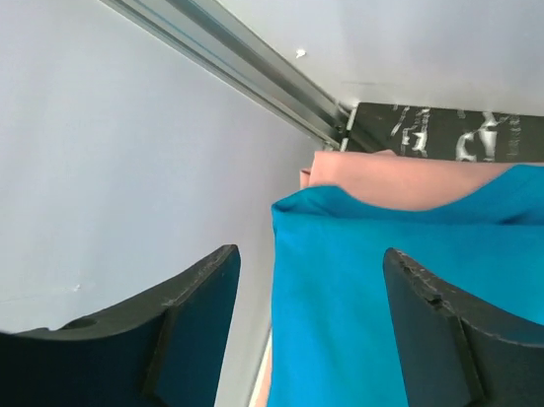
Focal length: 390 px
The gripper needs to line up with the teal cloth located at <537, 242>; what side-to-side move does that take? 0.130 m right
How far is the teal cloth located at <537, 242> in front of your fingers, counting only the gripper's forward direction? 0.048 m
